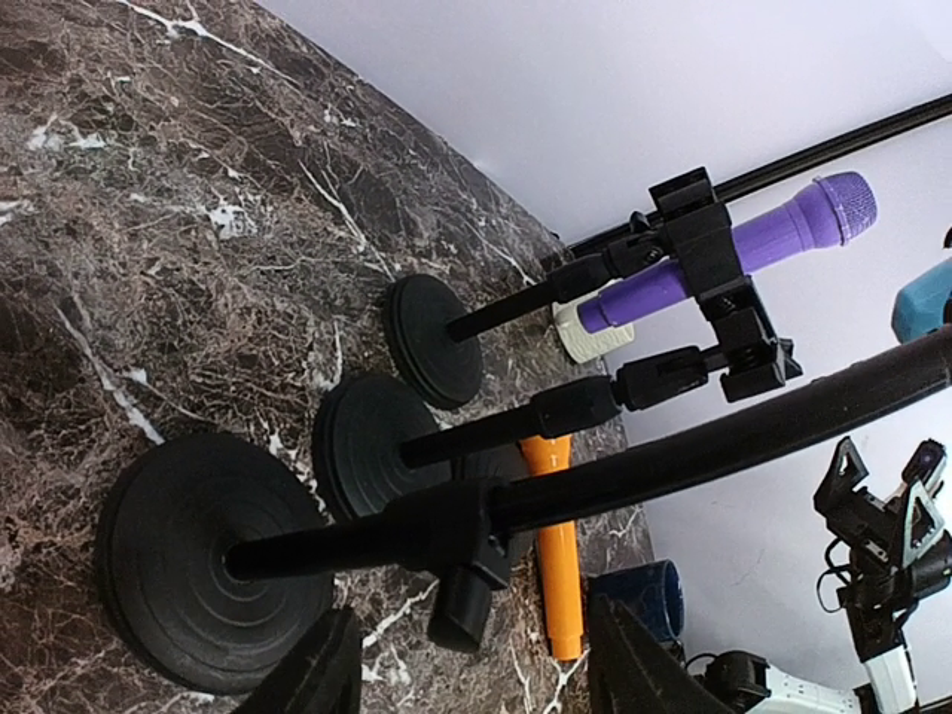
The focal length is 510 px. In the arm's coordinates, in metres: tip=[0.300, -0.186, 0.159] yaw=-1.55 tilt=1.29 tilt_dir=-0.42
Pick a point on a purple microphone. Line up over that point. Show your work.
Purple microphone: pixel (835, 208)
Spot straight below the gripper: (429, 632)
Gap right in the picture ≈ 0.170 m
Gap up in the picture ≈ 0.216 m
Picture right, in the arm's axes = (cos(yaw), sin(yaw)) = (cos(-1.55), sin(-1.55)) = (0.021, -1.000)
Picture up, in the arm's axes = (-sin(yaw), cos(yaw)) = (1.000, 0.021)
Move = gap right * picture right + gap up * picture up = 0.170 * (0.021, -1.000) + 0.216 * (1.000, 0.021) = (0.220, -0.165) m
New position = tip + move = (0.300, -0.186) + (0.220, -0.165) = (0.520, -0.351) m
Length of the move = sqrt(0.220^2 + (-0.165)^2) = 0.275 m
Lined up before the move (within 0.02 m)? 0.275 >= 0.02, so no
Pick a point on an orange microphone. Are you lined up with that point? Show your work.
Orange microphone: pixel (546, 454)
Spot straight below the gripper: (429, 632)
Gap right in the picture ≈ 0.287 m
Gap up in the picture ≈ 0.185 m
Picture right, in the arm's axes = (cos(yaw), sin(yaw)) = (cos(-1.55), sin(-1.55)) = (0.021, -1.000)
Picture up, in the arm's axes = (-sin(yaw), cos(yaw)) = (1.000, 0.021)
Move = gap right * picture right + gap up * picture up = 0.287 * (0.021, -1.000) + 0.185 * (1.000, 0.021) = (0.191, -0.283) m
New position = tip + move = (0.300, -0.186) + (0.191, -0.283) = (0.491, -0.469) m
Length of the move = sqrt(0.191^2 + (-0.283)^2) = 0.341 m
Lined up (within 0.02 m)? 0.341 >= 0.02, so no
